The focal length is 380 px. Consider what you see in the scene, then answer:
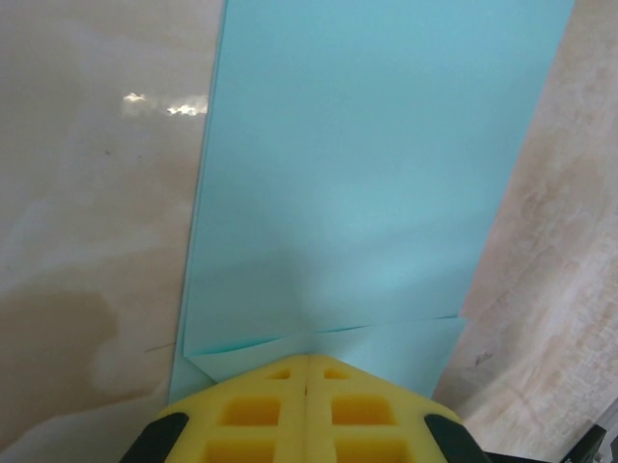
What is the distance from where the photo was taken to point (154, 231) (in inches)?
2.38

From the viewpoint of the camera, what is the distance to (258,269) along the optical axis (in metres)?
0.075

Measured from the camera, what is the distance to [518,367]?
190 millimetres

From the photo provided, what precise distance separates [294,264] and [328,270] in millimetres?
10

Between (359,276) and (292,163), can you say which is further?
(359,276)

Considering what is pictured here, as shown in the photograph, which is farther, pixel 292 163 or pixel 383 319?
pixel 383 319

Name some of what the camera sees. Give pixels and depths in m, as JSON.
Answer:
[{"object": "sheet", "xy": [386, 174], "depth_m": 0.087}]

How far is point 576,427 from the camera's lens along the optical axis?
0.346 meters

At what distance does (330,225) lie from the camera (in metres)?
0.083

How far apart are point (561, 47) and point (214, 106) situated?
109mm

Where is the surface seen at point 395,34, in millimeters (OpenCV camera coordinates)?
(18, -40, 74)

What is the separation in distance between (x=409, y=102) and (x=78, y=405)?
0.284ft

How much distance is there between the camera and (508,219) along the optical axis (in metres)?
0.128

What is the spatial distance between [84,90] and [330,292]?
0.063 meters

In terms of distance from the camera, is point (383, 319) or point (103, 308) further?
point (383, 319)

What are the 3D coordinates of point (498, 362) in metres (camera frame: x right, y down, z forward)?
(0.089, 0.058, 0.170)

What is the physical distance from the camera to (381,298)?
0.102 meters

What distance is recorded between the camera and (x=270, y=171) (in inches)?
2.73
